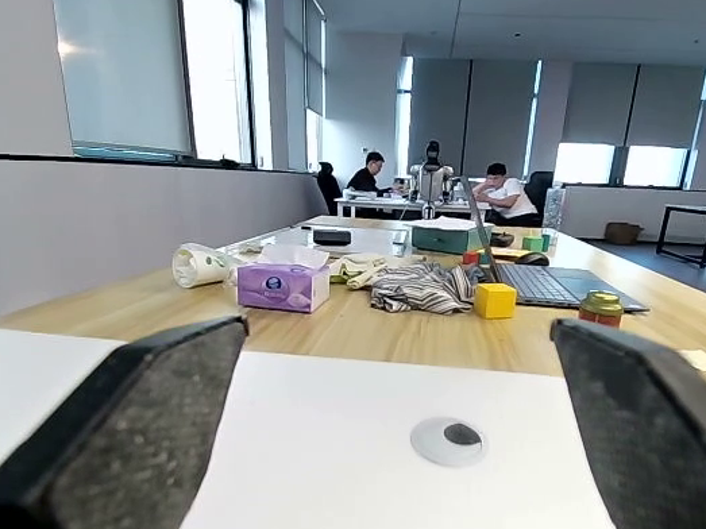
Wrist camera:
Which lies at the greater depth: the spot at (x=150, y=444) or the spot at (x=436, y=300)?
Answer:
spot at (x=436, y=300)
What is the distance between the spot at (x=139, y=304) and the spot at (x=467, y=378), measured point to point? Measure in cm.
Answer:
50.8
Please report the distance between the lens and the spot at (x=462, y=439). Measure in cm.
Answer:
31.2
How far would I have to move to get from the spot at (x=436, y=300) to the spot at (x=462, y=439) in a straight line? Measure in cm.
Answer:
35.2
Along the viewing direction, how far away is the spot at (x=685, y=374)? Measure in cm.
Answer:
5.7
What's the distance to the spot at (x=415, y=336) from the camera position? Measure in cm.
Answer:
54.5
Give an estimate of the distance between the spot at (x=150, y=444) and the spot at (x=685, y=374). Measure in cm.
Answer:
8.2
